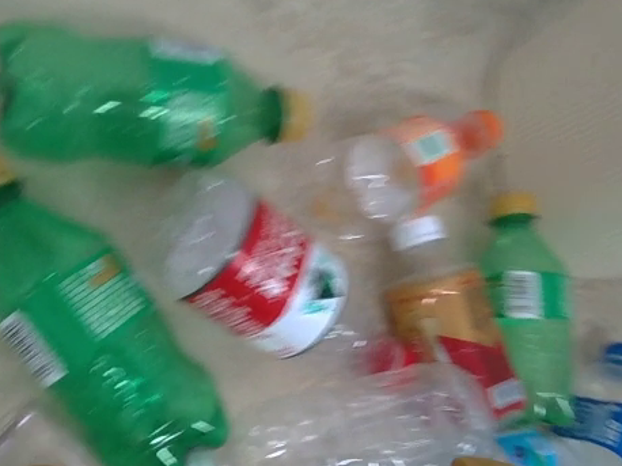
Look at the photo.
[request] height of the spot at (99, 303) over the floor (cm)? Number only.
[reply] 6.1
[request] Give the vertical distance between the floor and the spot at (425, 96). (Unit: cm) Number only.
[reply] 0.0
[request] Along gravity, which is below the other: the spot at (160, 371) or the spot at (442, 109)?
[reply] spot at (442, 109)
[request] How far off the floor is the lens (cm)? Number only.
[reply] 27.2
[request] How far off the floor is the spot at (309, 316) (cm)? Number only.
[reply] 6.3
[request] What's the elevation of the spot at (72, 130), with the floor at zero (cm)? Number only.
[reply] 4.4
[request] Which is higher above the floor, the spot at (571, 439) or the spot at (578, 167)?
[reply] spot at (578, 167)
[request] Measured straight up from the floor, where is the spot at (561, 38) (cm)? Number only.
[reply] 6.4
